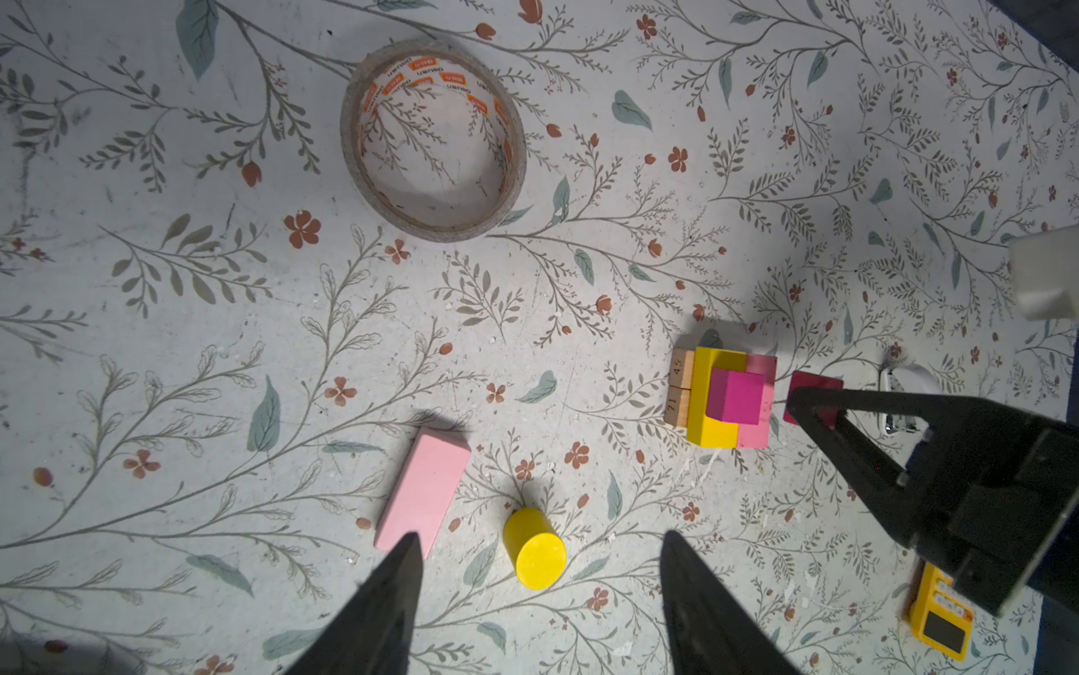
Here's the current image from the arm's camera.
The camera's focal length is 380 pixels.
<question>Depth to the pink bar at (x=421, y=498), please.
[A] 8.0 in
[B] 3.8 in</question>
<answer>[A] 8.0 in</answer>
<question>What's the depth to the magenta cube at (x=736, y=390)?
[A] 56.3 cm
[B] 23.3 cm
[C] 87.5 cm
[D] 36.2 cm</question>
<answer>[B] 23.3 cm</answer>
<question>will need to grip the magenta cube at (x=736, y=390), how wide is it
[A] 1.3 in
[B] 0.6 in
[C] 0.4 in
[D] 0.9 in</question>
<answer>[A] 1.3 in</answer>
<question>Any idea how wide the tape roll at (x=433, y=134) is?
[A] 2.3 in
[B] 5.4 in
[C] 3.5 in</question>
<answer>[C] 3.5 in</answer>
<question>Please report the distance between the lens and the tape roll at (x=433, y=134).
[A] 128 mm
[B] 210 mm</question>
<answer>[B] 210 mm</answer>
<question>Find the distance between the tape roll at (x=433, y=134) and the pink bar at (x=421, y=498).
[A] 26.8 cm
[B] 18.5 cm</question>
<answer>[B] 18.5 cm</answer>
